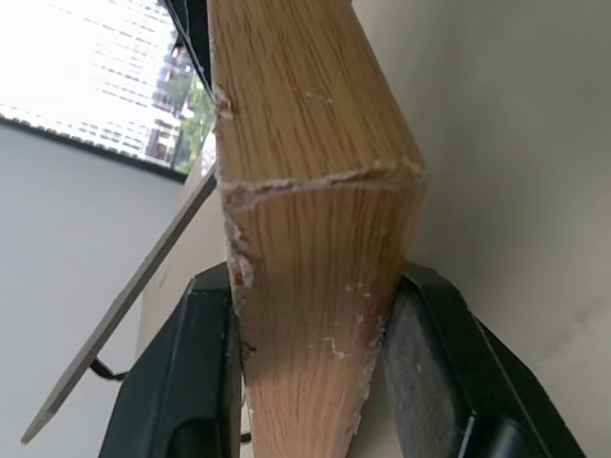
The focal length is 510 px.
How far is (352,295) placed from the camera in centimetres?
7.8

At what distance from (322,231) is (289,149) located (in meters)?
0.012

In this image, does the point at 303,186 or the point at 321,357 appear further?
the point at 321,357

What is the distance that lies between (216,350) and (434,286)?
0.035 m

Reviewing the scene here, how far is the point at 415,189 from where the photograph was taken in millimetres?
69

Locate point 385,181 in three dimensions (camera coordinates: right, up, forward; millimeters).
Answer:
(10, 6, 67)

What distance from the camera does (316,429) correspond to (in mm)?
119

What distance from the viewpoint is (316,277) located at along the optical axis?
7.4cm

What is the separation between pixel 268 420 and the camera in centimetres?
11.0

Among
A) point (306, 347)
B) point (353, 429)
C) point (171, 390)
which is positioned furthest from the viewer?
point (353, 429)

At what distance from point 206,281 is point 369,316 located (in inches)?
1.07

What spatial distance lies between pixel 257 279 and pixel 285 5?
0.050m

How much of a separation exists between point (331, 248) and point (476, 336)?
24 millimetres

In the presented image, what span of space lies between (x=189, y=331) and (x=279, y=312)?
0.014 meters

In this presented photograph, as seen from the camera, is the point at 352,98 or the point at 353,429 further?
the point at 353,429

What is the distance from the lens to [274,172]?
0.065 metres

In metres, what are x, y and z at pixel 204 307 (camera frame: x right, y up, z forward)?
(-0.015, -0.012, 0.076)

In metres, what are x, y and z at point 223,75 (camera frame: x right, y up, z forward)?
(-0.012, 0.023, 0.077)

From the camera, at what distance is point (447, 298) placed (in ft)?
0.256

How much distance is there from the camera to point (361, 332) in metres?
0.086

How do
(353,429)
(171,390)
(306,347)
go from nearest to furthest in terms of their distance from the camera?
(171,390) → (306,347) → (353,429)

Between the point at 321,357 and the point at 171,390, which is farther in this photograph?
the point at 321,357

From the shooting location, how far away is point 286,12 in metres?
0.089
